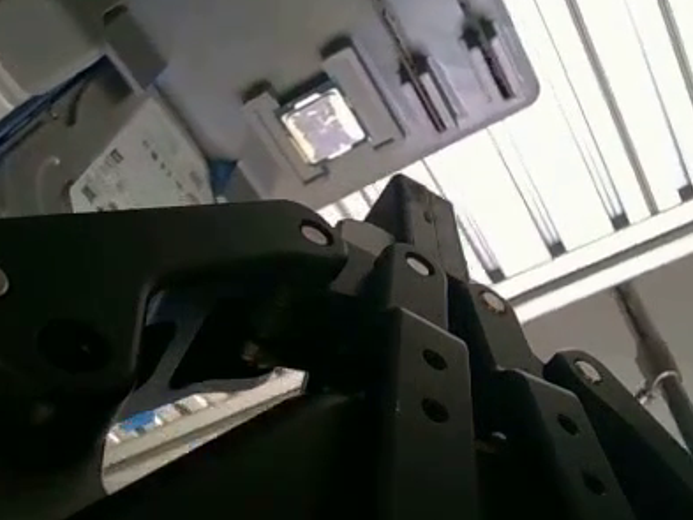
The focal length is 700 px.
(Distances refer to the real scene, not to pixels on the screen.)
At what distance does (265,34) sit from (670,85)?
207 millimetres

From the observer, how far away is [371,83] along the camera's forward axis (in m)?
0.338

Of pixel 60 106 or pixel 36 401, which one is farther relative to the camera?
pixel 60 106

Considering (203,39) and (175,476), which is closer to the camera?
(175,476)

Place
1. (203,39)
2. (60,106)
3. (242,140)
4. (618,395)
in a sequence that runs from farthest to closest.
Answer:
(242,140), (203,39), (60,106), (618,395)

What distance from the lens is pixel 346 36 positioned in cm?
33.4

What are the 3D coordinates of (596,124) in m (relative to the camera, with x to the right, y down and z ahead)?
(0.133, -0.072, 0.360)

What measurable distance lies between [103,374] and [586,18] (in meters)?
0.322

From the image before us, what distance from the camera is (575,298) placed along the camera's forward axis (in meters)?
0.418

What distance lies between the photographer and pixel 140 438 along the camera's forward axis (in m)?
0.510

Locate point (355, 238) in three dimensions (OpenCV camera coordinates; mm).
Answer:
(2, -4, 126)

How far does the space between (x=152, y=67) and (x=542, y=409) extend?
0.958 ft

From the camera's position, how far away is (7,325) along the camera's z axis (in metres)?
0.072

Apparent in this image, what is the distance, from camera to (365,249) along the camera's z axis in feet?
0.409

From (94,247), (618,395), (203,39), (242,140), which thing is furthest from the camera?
(242,140)

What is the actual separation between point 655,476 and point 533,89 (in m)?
0.276

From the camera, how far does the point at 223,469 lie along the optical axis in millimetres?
72

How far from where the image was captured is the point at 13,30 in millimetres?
207

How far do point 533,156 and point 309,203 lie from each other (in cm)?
12.5

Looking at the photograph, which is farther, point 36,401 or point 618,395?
point 618,395

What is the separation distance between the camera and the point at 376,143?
1.170ft

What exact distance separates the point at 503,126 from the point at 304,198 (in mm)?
115

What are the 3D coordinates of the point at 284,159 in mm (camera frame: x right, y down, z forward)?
(-32, -53, 364)
